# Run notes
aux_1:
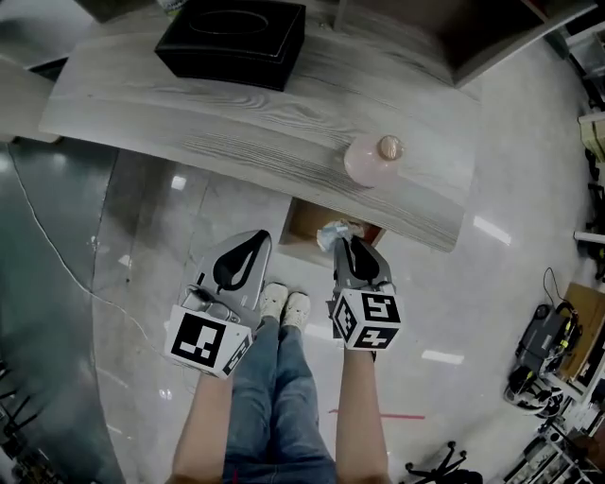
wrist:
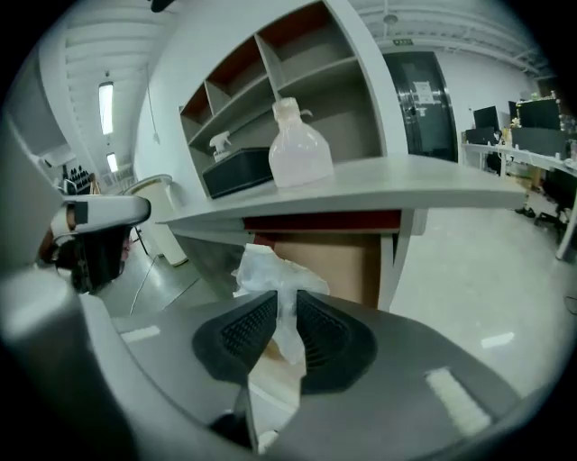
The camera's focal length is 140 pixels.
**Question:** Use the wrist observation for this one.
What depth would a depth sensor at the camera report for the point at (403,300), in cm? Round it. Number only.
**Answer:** 27

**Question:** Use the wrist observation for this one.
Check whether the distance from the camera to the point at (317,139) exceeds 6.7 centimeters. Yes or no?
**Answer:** Yes

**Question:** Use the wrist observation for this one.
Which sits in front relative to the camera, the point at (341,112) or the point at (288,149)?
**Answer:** point at (288,149)

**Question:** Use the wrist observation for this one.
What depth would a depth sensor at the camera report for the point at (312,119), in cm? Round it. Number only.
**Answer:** 41

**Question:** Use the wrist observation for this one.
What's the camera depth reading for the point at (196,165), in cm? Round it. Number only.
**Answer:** 66

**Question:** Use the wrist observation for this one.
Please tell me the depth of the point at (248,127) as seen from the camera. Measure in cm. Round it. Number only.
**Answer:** 53

